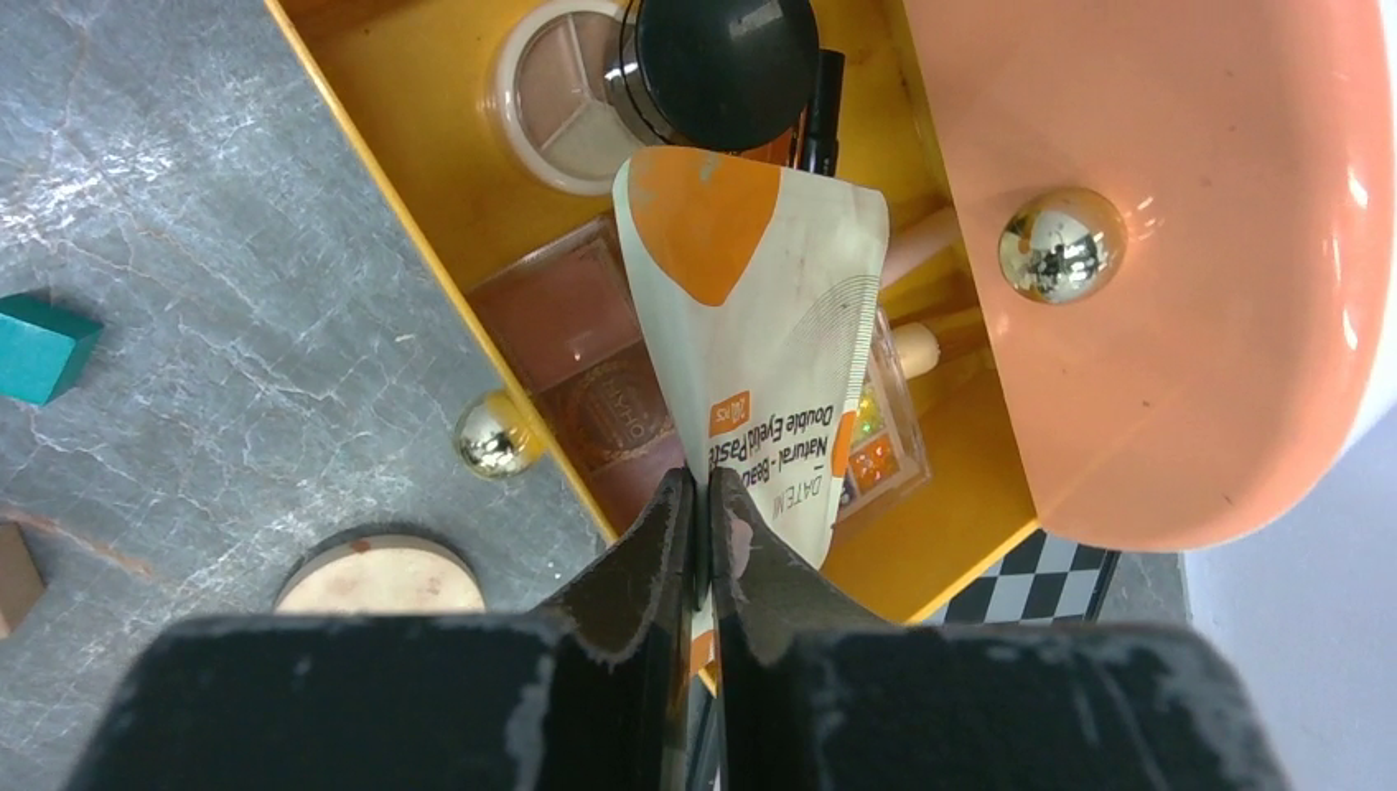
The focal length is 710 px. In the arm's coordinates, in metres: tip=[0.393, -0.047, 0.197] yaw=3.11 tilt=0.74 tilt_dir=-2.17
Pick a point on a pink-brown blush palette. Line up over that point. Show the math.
Pink-brown blush palette: at (582, 353)
Going straight down, the gripper lands at: (596, 402)
Gap right in the picture ≈ -0.003 m
Gap up in the picture ≈ 0.016 m
Picture right, in the arm's axes = (cos(yaw), sin(yaw)) = (cos(3.11), sin(3.11)) = (-1.000, 0.032)
Picture up, in the arm's axes = (-sin(yaw), cos(yaw)) = (-0.032, -1.000)
Move = gap right × picture right + gap up × picture up = -0.003 × (-1.000, 0.032) + 0.016 × (-0.032, -1.000) = (0.002, -0.016) m
New position = tip + move = (0.393, -0.047) + (0.002, -0.016) = (0.395, -0.063) m
Distance to move = √(0.002² + (-0.016)²) = 0.016 m
Lined up already (within 0.02 m)? 0.016 < 0.02, so yes
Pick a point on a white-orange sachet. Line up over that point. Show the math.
White-orange sachet: at (748, 315)
Going straight down, the gripper lands at: (596, 402)
Gap right in the picture ≈ 0.012 m
Gap up in the picture ≈ 0.035 m
Picture right, in the arm's axes = (cos(yaw), sin(yaw)) = (cos(3.11), sin(3.11)) = (-1.000, 0.032)
Picture up, in the arm's axes = (-sin(yaw), cos(yaw)) = (-0.032, -1.000)
Move = gap right × picture right + gap up × picture up = 0.012 × (-1.000, 0.032) + 0.035 × (-0.032, -1.000) = (-0.013, -0.035) m
New position = tip + move = (0.393, -0.047) + (-0.013, -0.035) = (0.380, -0.082) m
Distance to move = √((-0.013)² + (-0.035)²) = 0.037 m
Lined up already (within 0.02 m)? 0.037 ≥ 0.02, so no
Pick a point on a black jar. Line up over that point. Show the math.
Black jar: at (717, 56)
Going straight down, the gripper lands at: (596, 402)
Gap right in the picture ≈ 0.022 m
Gap up in the picture ≈ 0.090 m
Picture right, in the arm's axes = (cos(yaw), sin(yaw)) = (cos(3.11), sin(3.11)) = (-1.000, 0.032)
Picture up, in the arm's axes = (-sin(yaw), cos(yaw)) = (-0.032, -1.000)
Move = gap right × picture right + gap up × picture up = 0.022 × (-1.000, 0.032) + 0.090 × (-0.032, -1.000) = (-0.025, -0.089) m
New position = tip + move = (0.393, -0.047) + (-0.025, -0.089) = (0.368, -0.136) m
Distance to move = √((-0.025)² + (-0.089)²) = 0.092 m
Lined up already (within 0.02 m)? 0.092 ≥ 0.02, so no
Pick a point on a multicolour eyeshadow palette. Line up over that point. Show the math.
Multicolour eyeshadow palette: at (873, 454)
Going straight down, the gripper lands at: (596, 402)
Gap right in the picture ≈ 0.091 m
Gap up in the picture ≈ -0.025 m
Picture right, in the arm's axes = (cos(yaw), sin(yaw)) = (cos(3.11), sin(3.11)) = (-1.000, 0.032)
Picture up, in the arm's axes = (-sin(yaw), cos(yaw)) = (-0.032, -1.000)
Move = gap right × picture right + gap up × picture up = 0.091 × (-1.000, 0.032) + (-0.025) × (-0.032, -1.000) = (-0.090, 0.028) m
New position = tip + move = (0.393, -0.047) + (-0.090, 0.028) = (0.303, -0.019) m
Distance to move = √((-0.090)² + 0.028²) = 0.094 m
Lined up already (within 0.02 m)? 0.094 ≥ 0.02, so no
